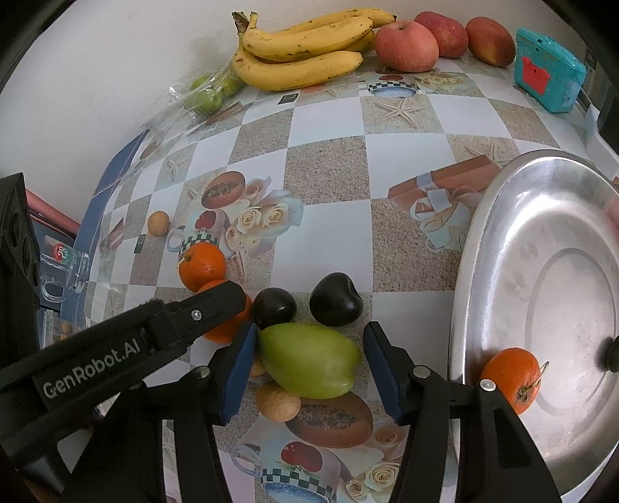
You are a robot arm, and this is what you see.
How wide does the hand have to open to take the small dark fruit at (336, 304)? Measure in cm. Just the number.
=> 2.7
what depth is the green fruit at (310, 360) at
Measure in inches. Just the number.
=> 3.9
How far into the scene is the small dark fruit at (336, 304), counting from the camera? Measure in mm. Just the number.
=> 118
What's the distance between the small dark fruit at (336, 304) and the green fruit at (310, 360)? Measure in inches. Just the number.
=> 1.3
